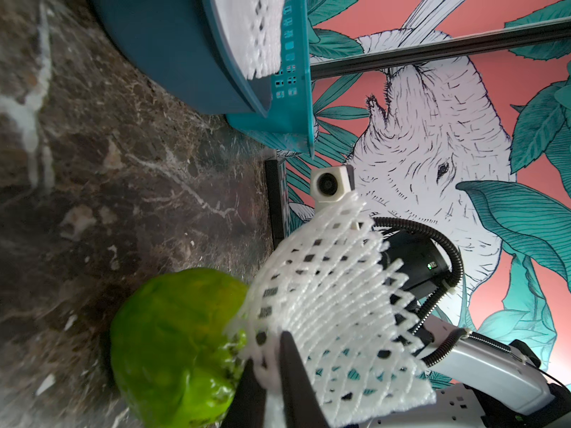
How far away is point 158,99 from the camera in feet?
0.529

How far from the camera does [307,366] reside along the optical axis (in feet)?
0.370

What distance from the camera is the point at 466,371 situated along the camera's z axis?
1.060 feet

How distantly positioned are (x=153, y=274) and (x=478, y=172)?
843 mm

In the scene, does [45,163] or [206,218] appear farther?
[206,218]

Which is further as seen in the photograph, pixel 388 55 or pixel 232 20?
pixel 388 55

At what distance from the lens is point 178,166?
18.2 centimetres

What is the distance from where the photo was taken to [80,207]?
102 mm

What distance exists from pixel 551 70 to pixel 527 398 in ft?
2.609

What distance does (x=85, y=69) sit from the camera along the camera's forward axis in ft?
0.349

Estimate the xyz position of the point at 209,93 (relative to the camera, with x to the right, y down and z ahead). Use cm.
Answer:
(-5.2, -7.7, 16.0)

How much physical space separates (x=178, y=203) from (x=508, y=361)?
44.0 cm

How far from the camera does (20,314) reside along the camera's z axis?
7.9 cm

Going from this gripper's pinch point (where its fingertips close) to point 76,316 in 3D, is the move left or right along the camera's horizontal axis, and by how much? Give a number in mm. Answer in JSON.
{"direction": "left", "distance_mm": 84}

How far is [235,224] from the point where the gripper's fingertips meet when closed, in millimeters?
224

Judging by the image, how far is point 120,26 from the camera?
109 mm

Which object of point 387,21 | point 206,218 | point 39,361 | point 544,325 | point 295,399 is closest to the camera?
point 295,399

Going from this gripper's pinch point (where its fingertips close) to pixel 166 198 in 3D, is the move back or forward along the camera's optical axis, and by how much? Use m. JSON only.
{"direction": "forward", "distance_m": 0.069}

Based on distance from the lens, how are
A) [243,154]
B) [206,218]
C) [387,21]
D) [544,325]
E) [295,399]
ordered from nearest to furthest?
[295,399] → [206,218] → [243,154] → [387,21] → [544,325]

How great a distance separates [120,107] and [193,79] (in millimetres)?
44

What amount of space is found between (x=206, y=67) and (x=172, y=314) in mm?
119

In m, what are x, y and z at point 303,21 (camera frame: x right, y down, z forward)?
(0.016, -0.170, 0.224)

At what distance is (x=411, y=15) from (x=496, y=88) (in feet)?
1.075

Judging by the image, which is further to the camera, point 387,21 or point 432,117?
point 432,117

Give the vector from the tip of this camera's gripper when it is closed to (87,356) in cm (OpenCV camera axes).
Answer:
(-8.3, 1.1, 0.7)

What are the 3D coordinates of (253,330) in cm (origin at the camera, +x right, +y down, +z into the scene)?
(-1.1, 3.6, 8.0)

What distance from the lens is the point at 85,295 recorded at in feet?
0.338
